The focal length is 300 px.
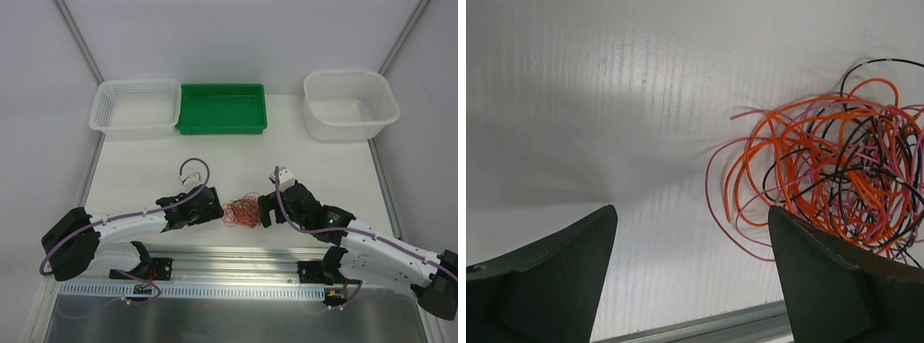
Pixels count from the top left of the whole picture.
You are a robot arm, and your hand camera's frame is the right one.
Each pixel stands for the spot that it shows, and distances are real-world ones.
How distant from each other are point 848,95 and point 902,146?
0.05 meters

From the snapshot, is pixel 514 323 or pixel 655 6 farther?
pixel 655 6

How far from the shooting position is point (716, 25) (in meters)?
0.15

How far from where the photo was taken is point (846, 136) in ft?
0.66

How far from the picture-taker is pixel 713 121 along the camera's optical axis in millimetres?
163

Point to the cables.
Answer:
[839,169]

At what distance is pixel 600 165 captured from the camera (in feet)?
0.48

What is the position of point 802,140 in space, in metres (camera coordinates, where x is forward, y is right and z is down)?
(0.183, 0.065, -0.019)

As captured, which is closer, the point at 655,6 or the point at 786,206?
the point at 655,6

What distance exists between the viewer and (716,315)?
0.21 m

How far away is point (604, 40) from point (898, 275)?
0.434 ft

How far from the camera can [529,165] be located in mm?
134

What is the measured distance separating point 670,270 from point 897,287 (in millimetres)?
144

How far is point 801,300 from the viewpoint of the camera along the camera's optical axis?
104mm

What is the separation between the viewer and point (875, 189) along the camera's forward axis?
190mm

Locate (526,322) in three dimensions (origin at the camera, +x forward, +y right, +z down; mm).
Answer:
(71, -40, 36)

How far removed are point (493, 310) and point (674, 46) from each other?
0.12 m

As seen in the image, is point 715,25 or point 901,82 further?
point 901,82
